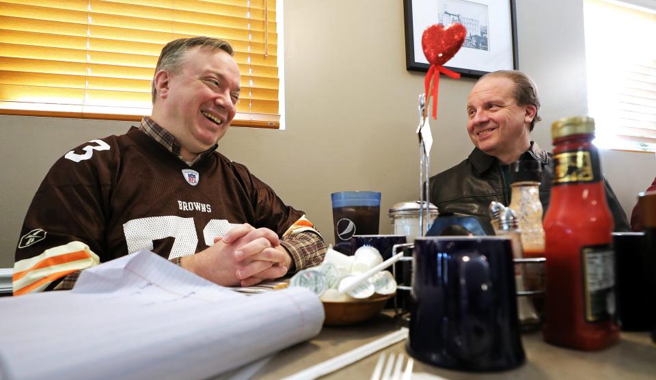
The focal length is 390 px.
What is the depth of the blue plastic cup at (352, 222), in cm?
83.9
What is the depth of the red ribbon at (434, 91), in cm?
60.1
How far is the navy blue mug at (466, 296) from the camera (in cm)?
36.2
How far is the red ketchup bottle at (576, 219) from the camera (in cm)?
41.5
